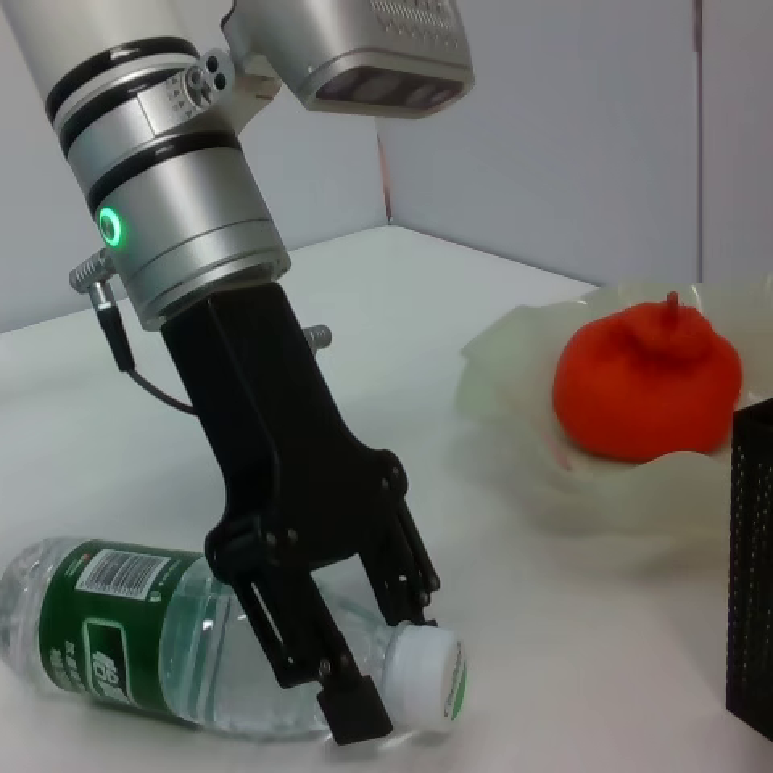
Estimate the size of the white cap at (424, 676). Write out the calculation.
Physical size ≈ 3.2 cm
Endpoints: (416, 726), (434, 626)
Apparent size = √((434 − 416)² + (726 − 626)²) = 102 px
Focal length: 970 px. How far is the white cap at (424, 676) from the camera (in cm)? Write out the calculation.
Depth = focal length × physical size ÷ apparent size = 970 × 3.2 ÷ 102 = 30.4 cm
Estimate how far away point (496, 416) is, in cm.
46.8
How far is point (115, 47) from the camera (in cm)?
31.1
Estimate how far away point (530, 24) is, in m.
0.70
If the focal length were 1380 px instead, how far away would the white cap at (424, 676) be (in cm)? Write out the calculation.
Depth = focal length × physical size ÷ apparent size = 1380 × 3.2 ÷ 102 = 43.3 cm
